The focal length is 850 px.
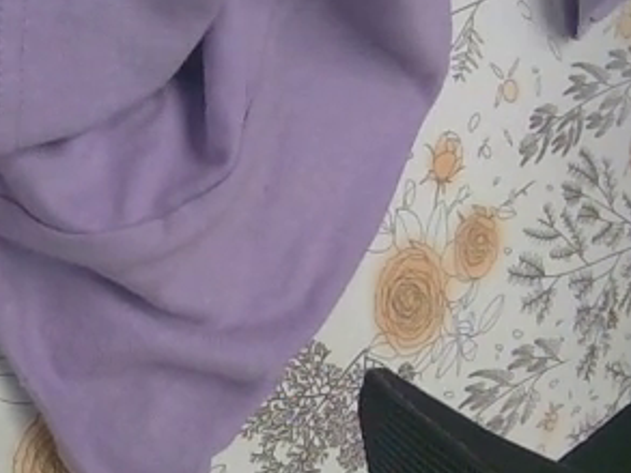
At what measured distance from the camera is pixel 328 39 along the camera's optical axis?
263 mm

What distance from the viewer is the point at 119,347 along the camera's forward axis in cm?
22.3

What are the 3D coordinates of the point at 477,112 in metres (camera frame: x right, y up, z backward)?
(0.061, 0.048, -0.349)

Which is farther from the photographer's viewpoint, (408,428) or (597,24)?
(597,24)

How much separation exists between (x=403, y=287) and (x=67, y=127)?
0.538 feet

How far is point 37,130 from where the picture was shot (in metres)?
0.193

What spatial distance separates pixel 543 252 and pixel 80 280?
0.230m

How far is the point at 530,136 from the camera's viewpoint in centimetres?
37.4

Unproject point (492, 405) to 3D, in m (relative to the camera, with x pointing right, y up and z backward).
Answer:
(0.072, -0.071, -0.366)

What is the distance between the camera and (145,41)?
0.207 metres

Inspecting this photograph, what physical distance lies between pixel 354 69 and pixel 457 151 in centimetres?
8.4

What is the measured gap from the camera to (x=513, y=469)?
0.330ft

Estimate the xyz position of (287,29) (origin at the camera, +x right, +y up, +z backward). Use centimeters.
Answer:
(-0.9, 6.0, -25.1)

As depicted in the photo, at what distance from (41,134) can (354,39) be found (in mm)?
112

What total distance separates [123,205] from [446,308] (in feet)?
0.563

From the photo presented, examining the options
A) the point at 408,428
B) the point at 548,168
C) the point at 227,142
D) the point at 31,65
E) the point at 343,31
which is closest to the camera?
the point at 408,428

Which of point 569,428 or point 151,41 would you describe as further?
point 569,428

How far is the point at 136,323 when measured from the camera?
0.730 feet

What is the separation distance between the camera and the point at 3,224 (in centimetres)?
20.5

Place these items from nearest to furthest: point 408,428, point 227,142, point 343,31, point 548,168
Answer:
point 408,428 → point 227,142 → point 343,31 → point 548,168

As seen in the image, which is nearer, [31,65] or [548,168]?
[31,65]

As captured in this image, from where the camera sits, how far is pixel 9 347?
0.700 ft

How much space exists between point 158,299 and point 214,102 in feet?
0.177
